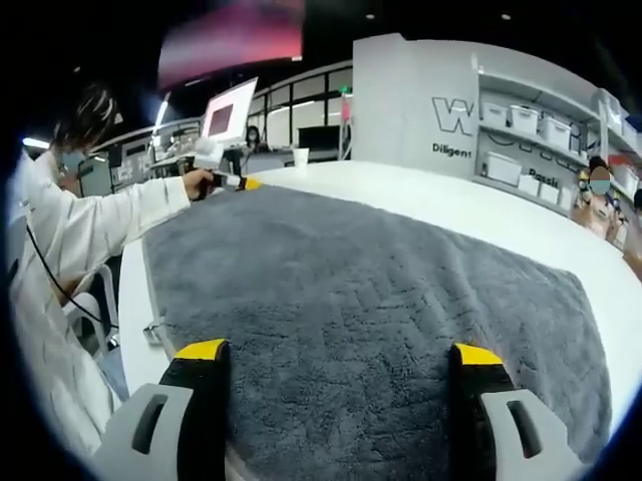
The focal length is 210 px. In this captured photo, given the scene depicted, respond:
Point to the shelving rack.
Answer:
[543,140]

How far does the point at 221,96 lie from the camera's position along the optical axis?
2.006 feet

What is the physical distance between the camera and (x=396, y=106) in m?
2.279

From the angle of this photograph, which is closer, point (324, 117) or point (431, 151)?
point (431, 151)

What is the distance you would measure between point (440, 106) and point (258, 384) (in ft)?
9.777

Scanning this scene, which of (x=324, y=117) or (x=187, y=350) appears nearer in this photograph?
(x=187, y=350)

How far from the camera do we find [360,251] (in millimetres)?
220

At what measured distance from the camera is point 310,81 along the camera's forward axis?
340.0 cm

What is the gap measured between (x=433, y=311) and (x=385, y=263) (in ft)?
0.235

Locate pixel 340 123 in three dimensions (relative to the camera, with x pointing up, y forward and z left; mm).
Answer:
(1756, 2583, -111)

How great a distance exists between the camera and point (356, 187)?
0.496 metres

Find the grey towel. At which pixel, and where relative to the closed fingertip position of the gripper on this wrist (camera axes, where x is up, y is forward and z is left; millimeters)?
(371, 300), offset (18, 26, -18)

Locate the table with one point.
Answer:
[563,241]

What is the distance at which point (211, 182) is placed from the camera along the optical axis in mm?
415

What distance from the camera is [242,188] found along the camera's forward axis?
47.8cm

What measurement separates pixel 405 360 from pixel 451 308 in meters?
0.063

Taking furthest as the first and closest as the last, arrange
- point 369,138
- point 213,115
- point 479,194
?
point 369,138 → point 213,115 → point 479,194

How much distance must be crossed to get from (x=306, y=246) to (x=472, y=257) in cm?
19.2

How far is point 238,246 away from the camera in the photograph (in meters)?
0.229

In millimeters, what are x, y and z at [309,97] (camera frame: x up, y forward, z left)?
(3194, 3601, 485)
